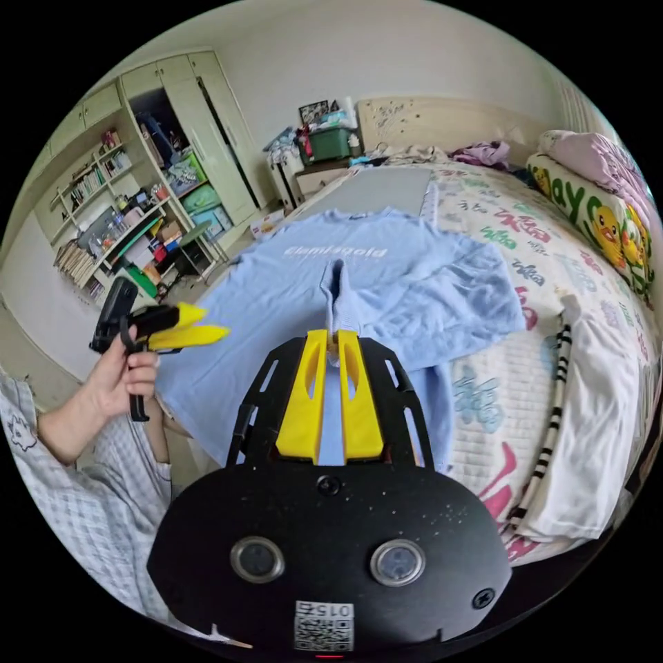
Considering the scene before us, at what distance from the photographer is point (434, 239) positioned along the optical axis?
42.3cm

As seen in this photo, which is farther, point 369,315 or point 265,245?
point 265,245

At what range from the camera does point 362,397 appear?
0.076 meters

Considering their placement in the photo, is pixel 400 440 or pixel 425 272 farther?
pixel 425 272

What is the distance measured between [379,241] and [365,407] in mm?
467

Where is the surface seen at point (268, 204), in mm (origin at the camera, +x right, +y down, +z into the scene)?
(-921, -1862, 2278)

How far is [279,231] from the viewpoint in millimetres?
600

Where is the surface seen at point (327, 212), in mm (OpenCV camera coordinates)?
(-26, -427, 590)

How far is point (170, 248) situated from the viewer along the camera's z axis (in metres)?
1.508

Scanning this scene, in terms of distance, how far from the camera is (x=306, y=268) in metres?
0.437

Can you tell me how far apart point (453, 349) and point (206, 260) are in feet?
7.838

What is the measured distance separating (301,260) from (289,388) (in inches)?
17.47

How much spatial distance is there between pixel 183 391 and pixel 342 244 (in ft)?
1.651

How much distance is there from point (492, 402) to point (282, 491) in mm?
291

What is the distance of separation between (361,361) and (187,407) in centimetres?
37.8

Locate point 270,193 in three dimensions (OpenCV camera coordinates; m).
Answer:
(-0.902, -2.011, 2.222)

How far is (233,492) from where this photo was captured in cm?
4.0

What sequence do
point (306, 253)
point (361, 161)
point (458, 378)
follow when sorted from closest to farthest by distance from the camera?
point (458, 378)
point (306, 253)
point (361, 161)

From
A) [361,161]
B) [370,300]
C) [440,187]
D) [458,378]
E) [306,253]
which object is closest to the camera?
[458,378]

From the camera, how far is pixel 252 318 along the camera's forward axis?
1.267 feet

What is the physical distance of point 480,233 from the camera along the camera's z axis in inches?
16.04

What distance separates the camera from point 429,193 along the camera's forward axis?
61.8 cm

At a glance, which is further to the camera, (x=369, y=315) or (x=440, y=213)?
(x=440, y=213)
